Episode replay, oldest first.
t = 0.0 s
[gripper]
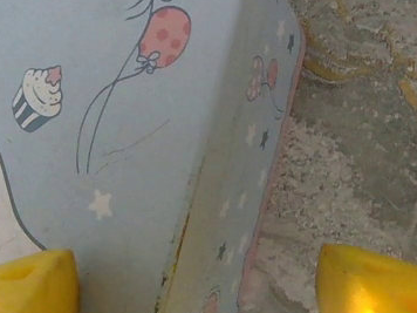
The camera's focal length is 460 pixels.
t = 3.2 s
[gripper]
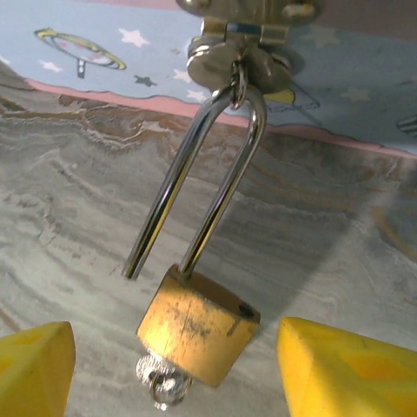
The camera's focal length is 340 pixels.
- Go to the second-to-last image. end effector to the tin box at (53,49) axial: 1.2 inches.
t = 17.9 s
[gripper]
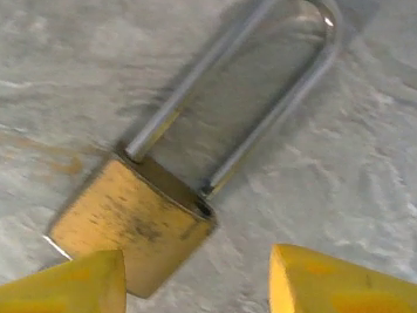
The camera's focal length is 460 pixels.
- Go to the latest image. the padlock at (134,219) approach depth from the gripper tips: 0.5 inches.
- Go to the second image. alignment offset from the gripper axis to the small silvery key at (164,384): Left: 0.1 inches, down: 1.1 inches.
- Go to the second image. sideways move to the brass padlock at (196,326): Right: 0.2 inches.
